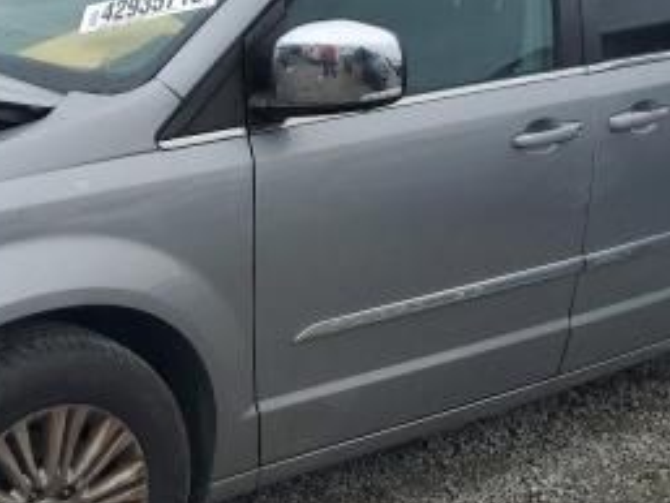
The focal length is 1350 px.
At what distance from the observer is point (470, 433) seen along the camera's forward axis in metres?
4.30

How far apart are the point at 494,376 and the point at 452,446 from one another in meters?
0.58

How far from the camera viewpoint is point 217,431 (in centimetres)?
303

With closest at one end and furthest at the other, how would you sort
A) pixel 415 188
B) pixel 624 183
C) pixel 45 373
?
pixel 45 373 < pixel 415 188 < pixel 624 183

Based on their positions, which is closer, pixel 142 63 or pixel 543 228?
pixel 142 63

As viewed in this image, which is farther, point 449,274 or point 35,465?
point 449,274

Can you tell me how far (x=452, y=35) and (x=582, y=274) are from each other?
797mm

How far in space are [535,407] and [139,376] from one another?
2.07 m

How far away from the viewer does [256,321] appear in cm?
300

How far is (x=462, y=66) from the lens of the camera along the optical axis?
345 centimetres

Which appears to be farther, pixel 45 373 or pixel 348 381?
pixel 348 381

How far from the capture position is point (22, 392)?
2.58 meters

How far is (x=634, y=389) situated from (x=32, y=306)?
2760 millimetres

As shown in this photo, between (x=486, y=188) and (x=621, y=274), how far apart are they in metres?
0.70

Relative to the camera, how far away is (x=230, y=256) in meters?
2.91

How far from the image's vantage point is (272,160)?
9.69ft

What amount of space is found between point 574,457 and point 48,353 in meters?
2.07

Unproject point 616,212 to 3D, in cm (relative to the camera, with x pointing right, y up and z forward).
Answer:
(77, 11, 383)

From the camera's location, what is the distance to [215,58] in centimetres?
289

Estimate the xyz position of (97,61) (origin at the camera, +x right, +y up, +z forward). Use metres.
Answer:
(-0.53, 0.42, 2.94)

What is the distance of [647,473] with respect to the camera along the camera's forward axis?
415 centimetres

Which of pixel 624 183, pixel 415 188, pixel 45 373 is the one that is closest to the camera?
pixel 45 373

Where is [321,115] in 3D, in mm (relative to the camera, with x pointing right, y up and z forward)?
(-30, 304, 3025)
